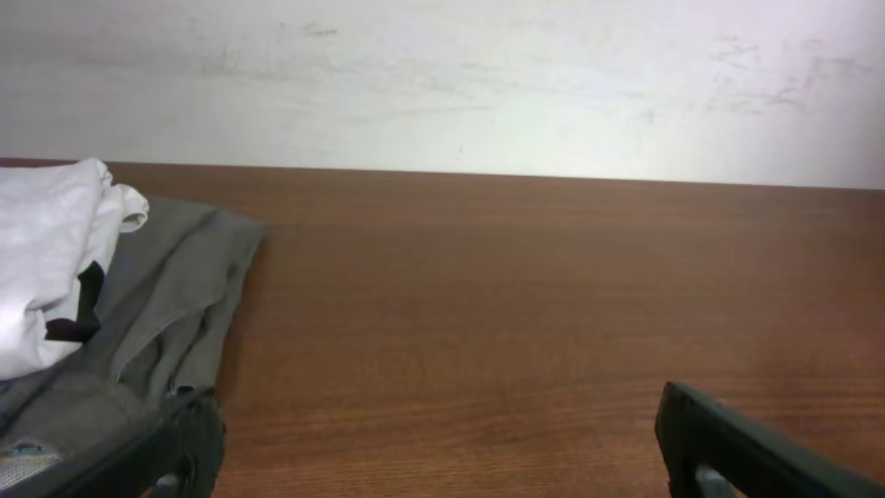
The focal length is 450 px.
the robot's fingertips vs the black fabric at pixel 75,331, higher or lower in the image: Lower
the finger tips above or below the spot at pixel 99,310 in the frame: Below
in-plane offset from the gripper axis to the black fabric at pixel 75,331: 20.5 centimeters to the left and 7.8 centimeters down
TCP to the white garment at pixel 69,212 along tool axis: 19.7 centimeters
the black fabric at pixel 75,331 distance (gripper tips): 25.6 centimeters
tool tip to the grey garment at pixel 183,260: 30.8 centimeters
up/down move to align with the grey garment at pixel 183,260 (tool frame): 8.2 centimeters down
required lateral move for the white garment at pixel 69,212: Left
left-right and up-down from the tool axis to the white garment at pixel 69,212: 24.2 centimeters to the left and 3.2 centimeters down
